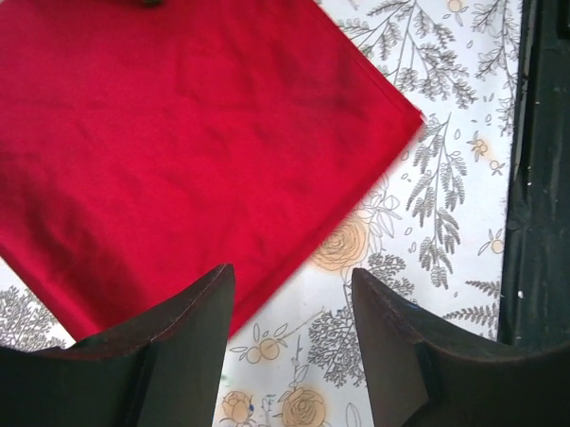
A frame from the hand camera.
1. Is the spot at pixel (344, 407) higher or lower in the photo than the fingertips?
In the photo, the spot at pixel (344, 407) appears lower than the fingertips.
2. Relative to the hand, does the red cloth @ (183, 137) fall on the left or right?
The answer is left.
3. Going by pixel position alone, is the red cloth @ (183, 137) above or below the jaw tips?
In the picture, the red cloth @ (183, 137) is above the jaw tips.
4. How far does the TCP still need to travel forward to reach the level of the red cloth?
Something like 10.6 cm.
